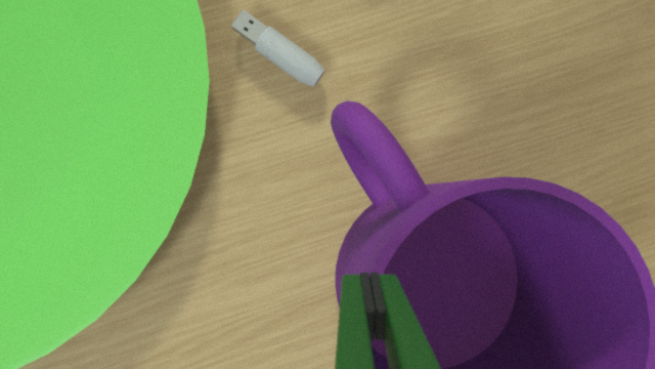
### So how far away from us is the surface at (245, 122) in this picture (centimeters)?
20.2 cm.

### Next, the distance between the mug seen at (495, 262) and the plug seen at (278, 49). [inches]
4.8 in.

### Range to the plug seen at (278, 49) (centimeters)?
19.3 cm.

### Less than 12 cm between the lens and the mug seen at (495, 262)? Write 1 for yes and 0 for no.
0

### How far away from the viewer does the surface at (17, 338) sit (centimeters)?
18.0 cm.

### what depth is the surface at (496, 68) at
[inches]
8.2 in.

